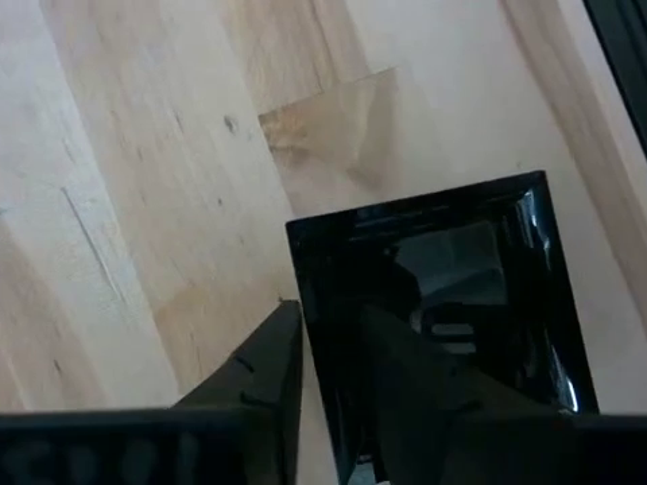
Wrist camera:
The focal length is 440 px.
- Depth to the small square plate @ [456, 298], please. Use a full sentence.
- Along the camera's viewing axis, the small square plate @ [456, 298] is 10.3 centimeters out.
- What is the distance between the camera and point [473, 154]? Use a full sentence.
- From where the picture was taken, point [473, 154] is about 12.1 centimeters away.
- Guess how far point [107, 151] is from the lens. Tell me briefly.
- The picture puts point [107, 151] at a depth of 11.1 centimeters.
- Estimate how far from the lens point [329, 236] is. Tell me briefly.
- Point [329, 236] sits 9.9 centimeters from the camera.
